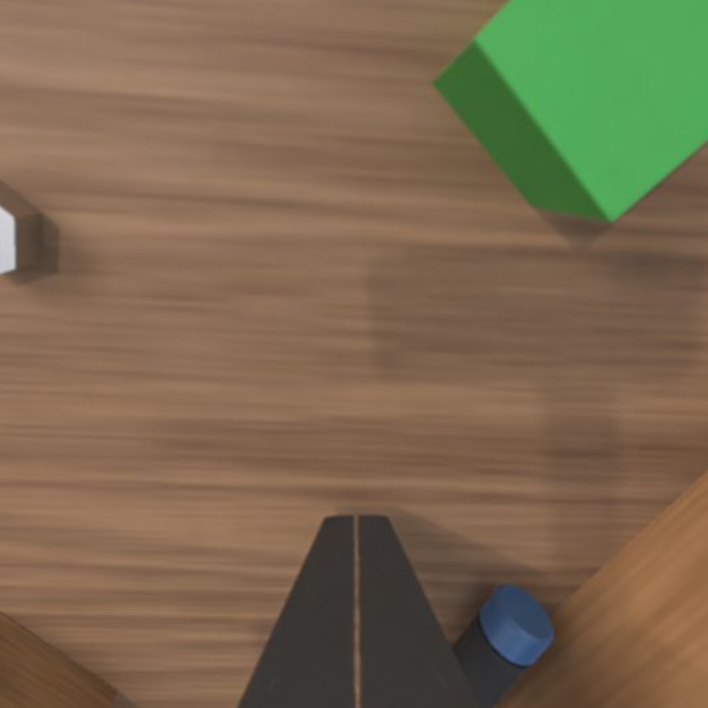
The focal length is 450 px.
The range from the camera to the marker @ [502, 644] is 11 cm.
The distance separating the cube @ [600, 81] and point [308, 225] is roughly 5 cm.
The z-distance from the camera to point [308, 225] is 9 cm.
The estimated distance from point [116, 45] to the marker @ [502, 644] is 15 cm.
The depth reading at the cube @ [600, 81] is 6 cm.
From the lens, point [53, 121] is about 8 cm away.
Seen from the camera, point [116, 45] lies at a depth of 8 cm.
